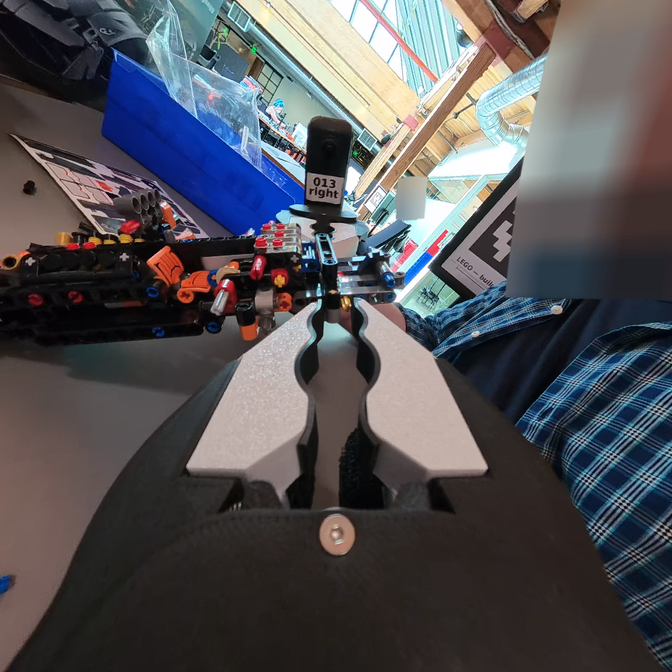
1. Checking: how far is the point at (312, 496) from my camera right now?
8.0 inches
2. camera to the point at (255, 470) distance pls
2.5 inches
3. Could you estimate how far the point at (519, 63) is from the camera?
123.2 inches
4. In this picture, how far from the camera is the point at (326, 169)?
11.8 inches
5. Quick one: the point at (149, 628) or the point at (156, 363), which is farther out from the camera?
the point at (156, 363)
6. I'd like the distance from the camera to the point at (384, 479).
3.0 inches
